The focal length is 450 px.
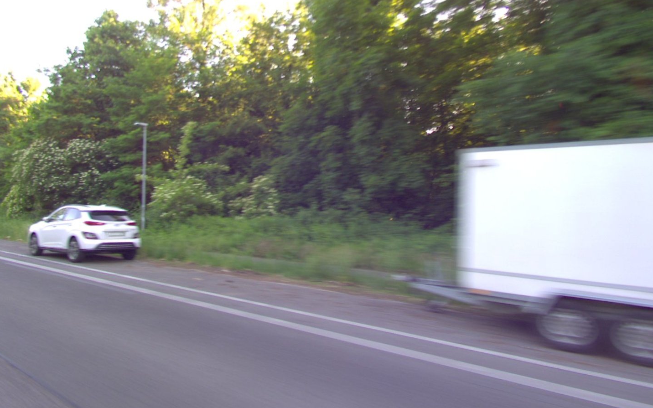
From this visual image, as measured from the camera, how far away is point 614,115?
10.1m

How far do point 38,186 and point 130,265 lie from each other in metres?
18.0

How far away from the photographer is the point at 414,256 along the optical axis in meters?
12.7

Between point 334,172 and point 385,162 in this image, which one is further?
point 334,172

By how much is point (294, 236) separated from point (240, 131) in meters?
12.7

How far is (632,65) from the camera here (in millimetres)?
9256

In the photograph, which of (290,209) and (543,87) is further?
(290,209)

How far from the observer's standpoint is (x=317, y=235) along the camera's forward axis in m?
15.5

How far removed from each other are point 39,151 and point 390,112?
68.7 feet

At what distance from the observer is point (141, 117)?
25.5 meters

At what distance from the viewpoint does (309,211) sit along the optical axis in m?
20.7

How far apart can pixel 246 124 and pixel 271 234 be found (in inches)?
492

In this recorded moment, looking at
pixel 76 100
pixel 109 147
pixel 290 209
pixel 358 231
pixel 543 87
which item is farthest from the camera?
pixel 76 100

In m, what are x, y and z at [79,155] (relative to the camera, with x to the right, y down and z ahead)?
(-14.78, -2.82, 26.07)

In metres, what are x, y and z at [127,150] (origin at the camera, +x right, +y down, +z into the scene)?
(-11.81, -3.07, 26.08)

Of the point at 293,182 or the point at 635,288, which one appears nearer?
the point at 635,288

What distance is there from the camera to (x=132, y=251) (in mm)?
12809

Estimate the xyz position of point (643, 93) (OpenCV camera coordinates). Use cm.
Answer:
(611, -210, 929)

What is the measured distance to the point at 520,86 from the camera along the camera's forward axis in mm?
11006

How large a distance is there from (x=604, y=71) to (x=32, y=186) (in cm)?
2852

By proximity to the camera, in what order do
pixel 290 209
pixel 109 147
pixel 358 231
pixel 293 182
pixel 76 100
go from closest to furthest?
pixel 358 231 → pixel 290 209 → pixel 293 182 → pixel 109 147 → pixel 76 100

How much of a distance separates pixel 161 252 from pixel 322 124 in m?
9.97

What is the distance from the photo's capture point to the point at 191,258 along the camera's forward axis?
1262 centimetres
